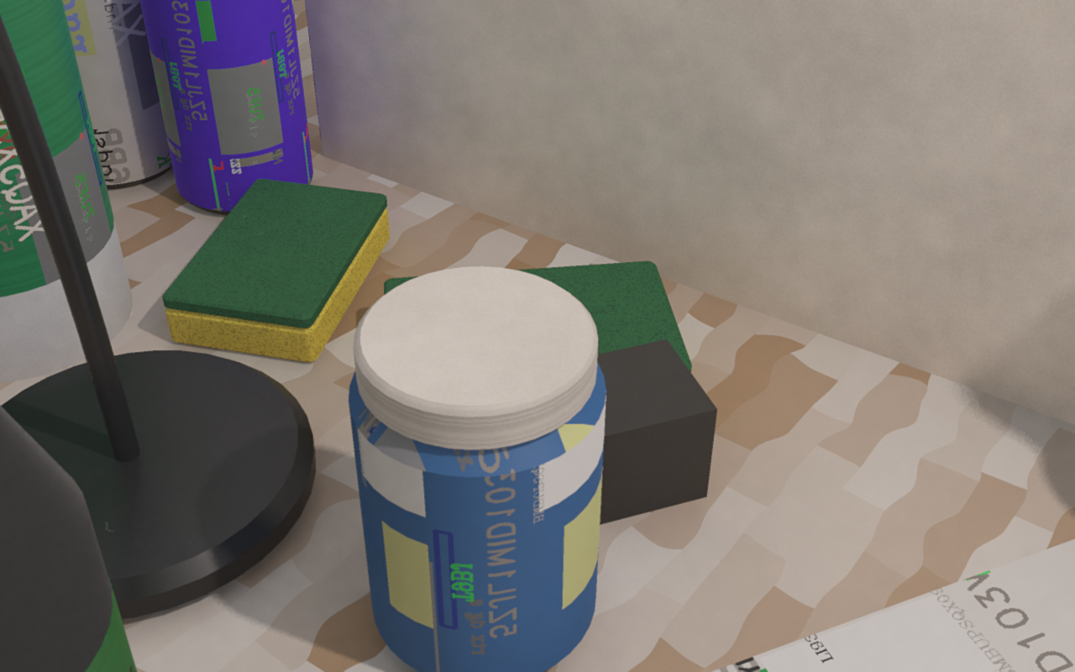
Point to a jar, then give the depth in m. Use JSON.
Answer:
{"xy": [479, 469], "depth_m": 0.322}

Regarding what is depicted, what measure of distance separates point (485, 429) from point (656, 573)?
0.127 metres

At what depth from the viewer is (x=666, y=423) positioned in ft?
1.369

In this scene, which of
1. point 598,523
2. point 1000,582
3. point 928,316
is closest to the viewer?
point 598,523

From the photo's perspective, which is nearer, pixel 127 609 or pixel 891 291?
pixel 127 609

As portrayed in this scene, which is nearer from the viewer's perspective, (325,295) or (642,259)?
(325,295)

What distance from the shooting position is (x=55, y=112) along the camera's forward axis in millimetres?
456

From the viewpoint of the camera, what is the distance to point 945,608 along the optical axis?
0.406 m

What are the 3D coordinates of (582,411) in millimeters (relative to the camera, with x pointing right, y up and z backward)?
(12, -20, -337)

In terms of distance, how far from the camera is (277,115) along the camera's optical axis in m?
0.572

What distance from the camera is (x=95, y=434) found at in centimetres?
44.5

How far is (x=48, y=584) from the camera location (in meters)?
0.229

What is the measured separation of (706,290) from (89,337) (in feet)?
0.860

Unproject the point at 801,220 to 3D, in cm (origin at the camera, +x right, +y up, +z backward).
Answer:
(10.6, 4.6, -50.0)

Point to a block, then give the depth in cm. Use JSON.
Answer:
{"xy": [653, 432], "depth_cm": 41.7}

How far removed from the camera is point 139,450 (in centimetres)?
43.8

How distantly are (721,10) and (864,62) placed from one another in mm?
58

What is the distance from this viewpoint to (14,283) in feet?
1.550

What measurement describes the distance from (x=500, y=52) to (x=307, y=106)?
182 mm
